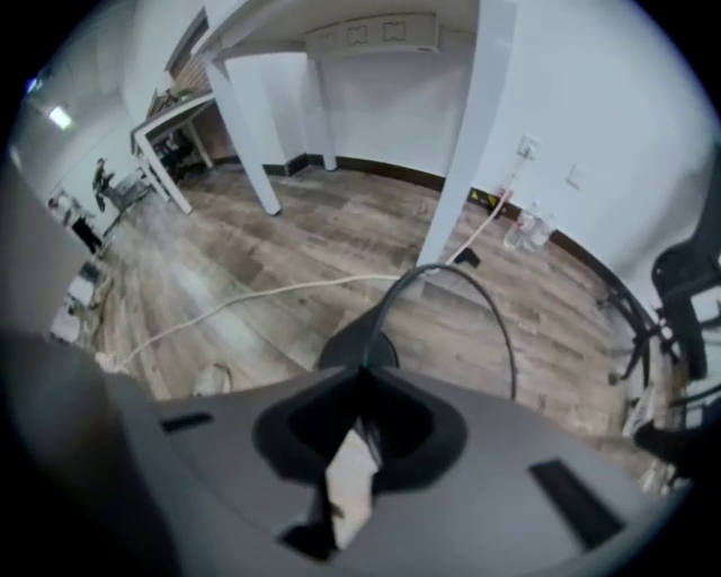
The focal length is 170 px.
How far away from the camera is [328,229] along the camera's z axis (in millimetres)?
656

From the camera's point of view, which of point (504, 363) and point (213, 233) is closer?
point (504, 363)

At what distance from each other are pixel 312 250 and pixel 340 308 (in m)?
0.257

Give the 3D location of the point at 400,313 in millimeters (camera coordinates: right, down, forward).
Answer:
(98, 88, 464)

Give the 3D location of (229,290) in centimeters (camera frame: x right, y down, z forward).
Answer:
(-49.8, 2.7, 51.4)

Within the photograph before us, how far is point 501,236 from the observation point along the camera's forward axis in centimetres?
63.4

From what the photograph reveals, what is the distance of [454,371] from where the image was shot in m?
0.375

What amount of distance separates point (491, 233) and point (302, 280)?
2.666ft

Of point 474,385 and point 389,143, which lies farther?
point 389,143

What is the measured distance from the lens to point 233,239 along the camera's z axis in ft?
2.141

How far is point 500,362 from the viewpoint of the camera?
14.73 inches

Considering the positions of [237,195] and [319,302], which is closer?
[319,302]

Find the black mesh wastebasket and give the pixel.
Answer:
[352, 347]

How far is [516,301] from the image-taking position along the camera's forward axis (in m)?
0.469

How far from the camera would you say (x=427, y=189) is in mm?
811

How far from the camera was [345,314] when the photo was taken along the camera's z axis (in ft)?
1.538

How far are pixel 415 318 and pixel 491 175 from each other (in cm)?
76.3

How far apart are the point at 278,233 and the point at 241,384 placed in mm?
574
